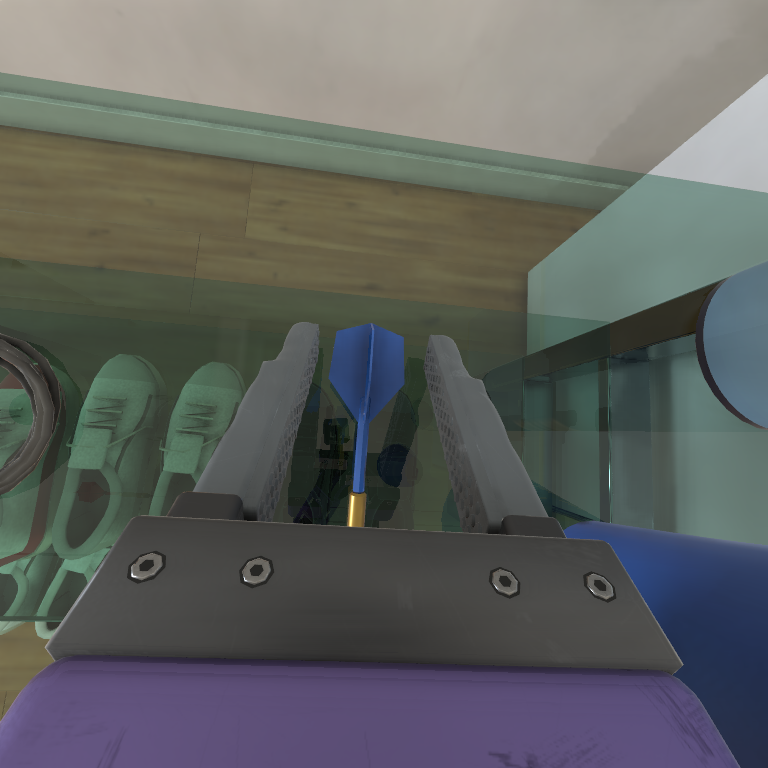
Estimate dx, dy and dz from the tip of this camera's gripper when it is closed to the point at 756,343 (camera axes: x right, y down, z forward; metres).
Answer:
(0.183, -0.002, 0.011)

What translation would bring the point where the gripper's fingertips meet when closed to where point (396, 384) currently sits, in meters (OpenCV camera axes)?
(0.011, 0.017, 0.001)

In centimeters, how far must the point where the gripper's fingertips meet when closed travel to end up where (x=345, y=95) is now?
77.8

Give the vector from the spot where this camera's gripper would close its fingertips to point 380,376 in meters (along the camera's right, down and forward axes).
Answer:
(0.003, 0.014, 0.000)

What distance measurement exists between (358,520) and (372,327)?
8.4 centimetres

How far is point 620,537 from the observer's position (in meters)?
0.153

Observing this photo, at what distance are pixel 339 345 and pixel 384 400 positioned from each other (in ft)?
0.104

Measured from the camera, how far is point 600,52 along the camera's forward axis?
61.4cm

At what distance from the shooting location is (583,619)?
53mm

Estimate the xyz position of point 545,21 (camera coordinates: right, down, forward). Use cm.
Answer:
(24.8, -55.7, 57.4)

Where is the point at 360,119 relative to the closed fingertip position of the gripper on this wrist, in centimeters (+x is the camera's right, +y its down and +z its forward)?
(-4.4, -53.3, 60.8)

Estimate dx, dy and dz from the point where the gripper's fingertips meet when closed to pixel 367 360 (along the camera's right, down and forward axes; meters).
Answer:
(-0.002, 0.006, 0.000)

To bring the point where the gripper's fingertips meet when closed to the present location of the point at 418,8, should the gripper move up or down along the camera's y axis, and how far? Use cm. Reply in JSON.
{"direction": "up", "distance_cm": 55.4}

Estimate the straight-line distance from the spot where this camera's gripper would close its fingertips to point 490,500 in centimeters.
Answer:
9.8

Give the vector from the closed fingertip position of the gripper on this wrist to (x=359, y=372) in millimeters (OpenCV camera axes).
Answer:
(-6, 12, -1)

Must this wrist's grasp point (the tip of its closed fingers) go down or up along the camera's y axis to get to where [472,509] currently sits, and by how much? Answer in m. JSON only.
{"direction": "down", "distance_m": 0.047}

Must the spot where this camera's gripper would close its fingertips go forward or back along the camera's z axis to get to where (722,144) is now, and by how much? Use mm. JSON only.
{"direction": "forward", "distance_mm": 292}

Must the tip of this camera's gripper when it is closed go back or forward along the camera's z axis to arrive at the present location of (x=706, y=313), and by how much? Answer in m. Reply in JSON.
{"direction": "forward", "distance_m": 0.039}

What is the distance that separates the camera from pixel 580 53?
61.7 centimetres

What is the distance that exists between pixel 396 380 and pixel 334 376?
28 millimetres
